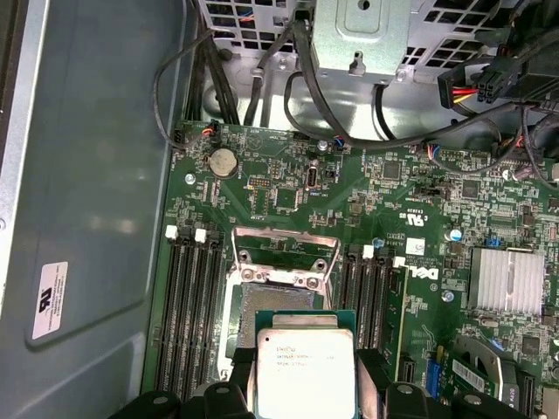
**How far is point (434, 150) from me, looking through this camera, in cm? Just the number.**
23.5

**What's the straight distance from point (417, 44) over to the silver cpu cover seen at (279, 276), in cm? Just the number.**
18.4

**Give me the range from the camera to the finned heat sink seen at (505, 279). Answer in cm. Just the number.**
23.1

**Give me the range from the camera to the silver cpu cover seen at (279, 276). Answer in cm. Just the number.**
24.3

**Find the distance between point (417, 44) and the camera. Answer in cm. Just the number.**
23.1

**Please tell me the depth of point (57, 59) as seen from the camera. Answer in cm. Just the number.**
12.6

**Compute the depth of point (500, 230) in camera coordinates. Answer in cm. Just the number.**
24.7

